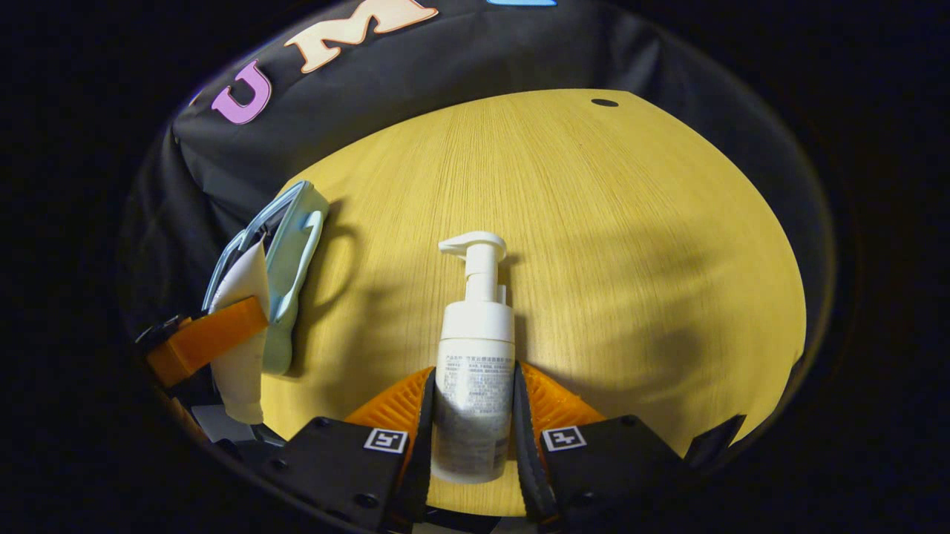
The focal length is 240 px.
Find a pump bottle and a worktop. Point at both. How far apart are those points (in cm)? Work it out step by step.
Pump bottle: pixel (473, 371), depth: about 11.4 cm
Worktop: pixel (608, 222), depth: about 18.7 cm
Offset across the image: about 16.4 cm
Depth offset = 18.7 - 11.4 = 7.3 cm
Total distance = sqrt(offset across the image^2 + depth offset^2) = sqrt(16.4^2 + 7.3^2) = 18.0 cm
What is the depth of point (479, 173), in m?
0.276
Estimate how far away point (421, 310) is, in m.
0.206
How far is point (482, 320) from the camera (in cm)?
12.7
